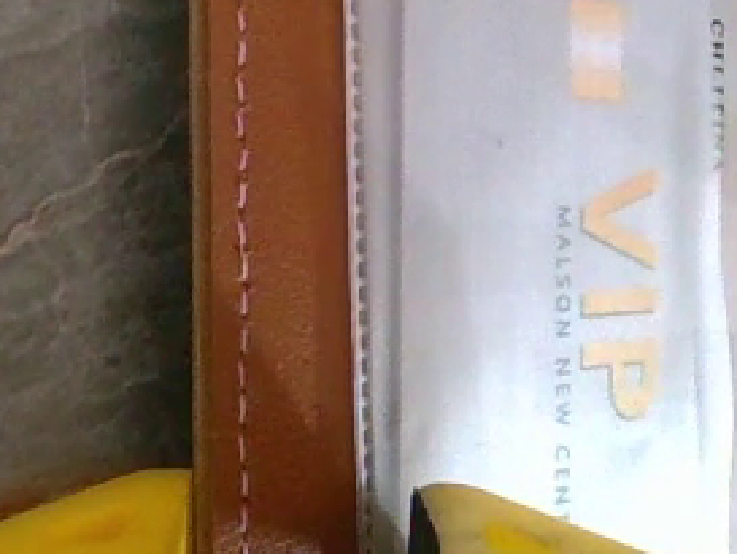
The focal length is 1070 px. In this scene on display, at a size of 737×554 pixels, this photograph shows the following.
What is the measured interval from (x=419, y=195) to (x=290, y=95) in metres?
0.016

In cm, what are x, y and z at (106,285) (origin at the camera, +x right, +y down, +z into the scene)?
(-2.3, 0.1, 9.2)

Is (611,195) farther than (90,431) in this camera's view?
Yes

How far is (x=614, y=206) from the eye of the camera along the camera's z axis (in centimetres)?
11.4

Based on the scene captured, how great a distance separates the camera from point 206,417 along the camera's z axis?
0.088 meters

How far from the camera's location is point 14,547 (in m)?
0.081

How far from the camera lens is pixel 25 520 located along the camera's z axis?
0.085 m

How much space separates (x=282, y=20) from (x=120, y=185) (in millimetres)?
20

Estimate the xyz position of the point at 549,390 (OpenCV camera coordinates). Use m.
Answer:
(0.018, 0.011, 0.108)

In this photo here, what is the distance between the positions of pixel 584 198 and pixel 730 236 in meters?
0.027

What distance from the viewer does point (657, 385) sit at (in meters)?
0.119

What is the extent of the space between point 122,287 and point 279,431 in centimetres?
1.9

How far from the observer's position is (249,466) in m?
0.089

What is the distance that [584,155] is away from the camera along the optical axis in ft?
0.363

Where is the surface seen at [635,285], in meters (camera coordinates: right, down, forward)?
(0.028, 0.001, 0.116)

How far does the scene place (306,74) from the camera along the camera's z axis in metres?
0.090

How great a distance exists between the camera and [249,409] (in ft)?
0.292

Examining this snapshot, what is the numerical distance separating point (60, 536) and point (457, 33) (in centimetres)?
5.6
